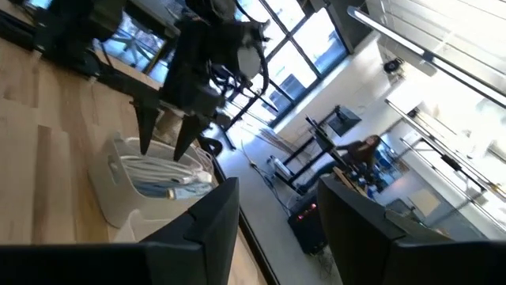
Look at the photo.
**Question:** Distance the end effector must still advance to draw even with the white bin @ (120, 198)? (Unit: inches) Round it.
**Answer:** 8 in

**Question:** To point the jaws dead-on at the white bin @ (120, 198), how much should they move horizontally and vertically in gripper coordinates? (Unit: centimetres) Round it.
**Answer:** left: 20 cm, down: 14 cm

